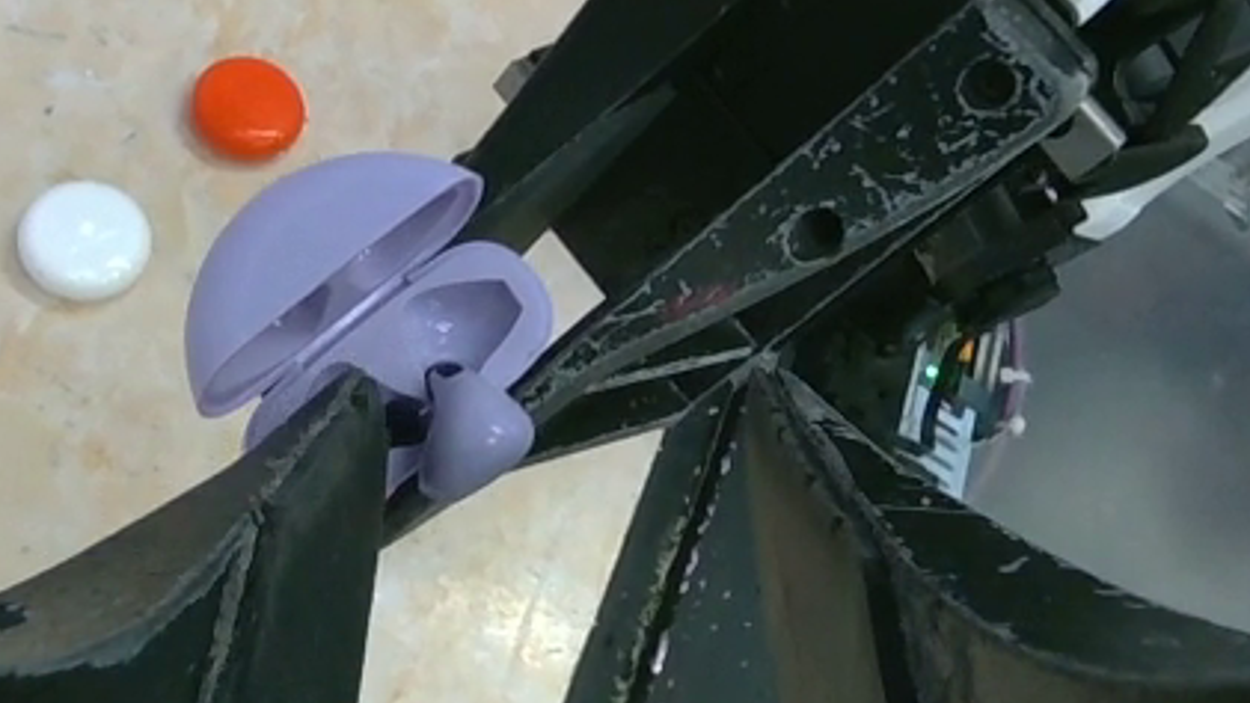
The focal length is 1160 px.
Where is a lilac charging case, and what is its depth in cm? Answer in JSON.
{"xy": [331, 277], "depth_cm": 14.2}
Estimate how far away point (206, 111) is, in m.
0.50
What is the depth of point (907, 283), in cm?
55.5
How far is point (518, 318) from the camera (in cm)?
16.2
